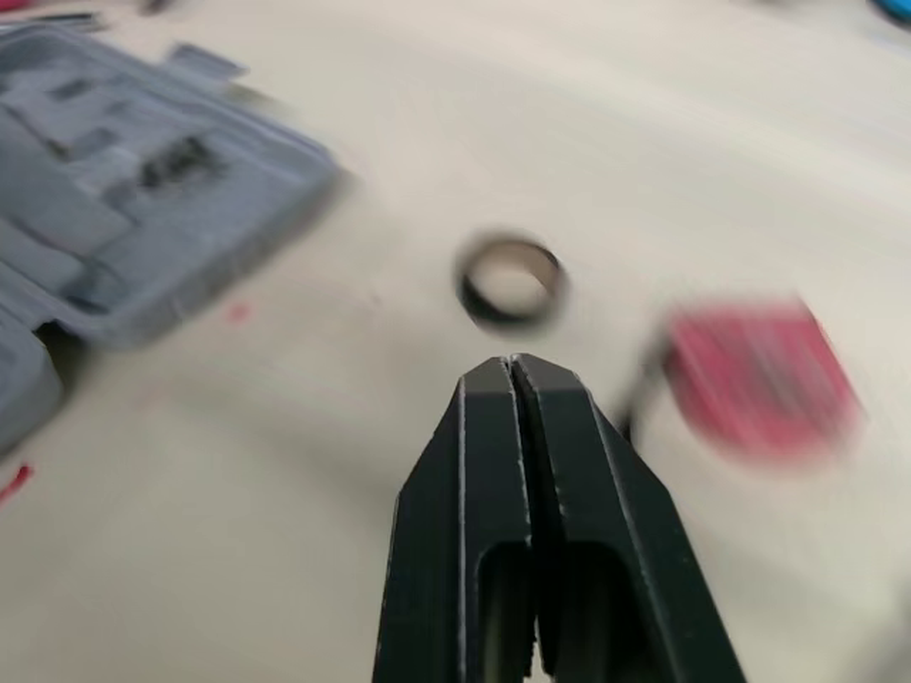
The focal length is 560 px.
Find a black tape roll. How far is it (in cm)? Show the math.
Pixel: (520, 252)
Edges: (457, 281), (564, 281)
Apparent size = 564 - 457 = 107 px
True size ≈ 4.4 cm
Depth = focal length · true size / apparent size = 560 · 4.4 / 107 = 23.0 cm
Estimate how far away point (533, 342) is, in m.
0.21
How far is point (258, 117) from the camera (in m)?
0.26
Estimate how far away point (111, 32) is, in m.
0.33
